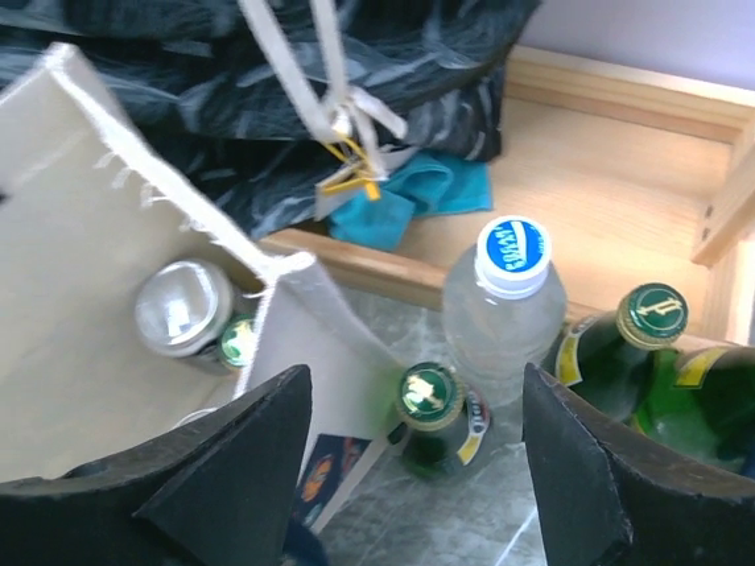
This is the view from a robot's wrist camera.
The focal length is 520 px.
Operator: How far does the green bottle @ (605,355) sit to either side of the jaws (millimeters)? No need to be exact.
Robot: right 93 mm
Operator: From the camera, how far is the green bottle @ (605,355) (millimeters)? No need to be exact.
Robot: approx. 264 mm
